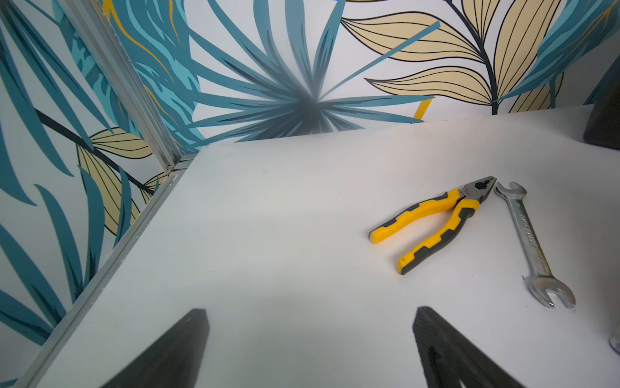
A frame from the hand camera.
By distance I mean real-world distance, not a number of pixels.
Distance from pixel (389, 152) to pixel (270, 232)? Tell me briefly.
Somewhere around 22.9 cm.
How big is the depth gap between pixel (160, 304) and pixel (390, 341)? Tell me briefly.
It's 4.4 cm deeper.
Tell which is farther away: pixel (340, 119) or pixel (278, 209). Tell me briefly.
Farther: pixel (340, 119)
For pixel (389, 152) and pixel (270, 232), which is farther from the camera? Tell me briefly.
Looks like pixel (389, 152).
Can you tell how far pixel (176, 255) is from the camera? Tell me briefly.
25.4 cm, roughly.
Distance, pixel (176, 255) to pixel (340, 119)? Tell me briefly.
They're about 34.5 cm apart.
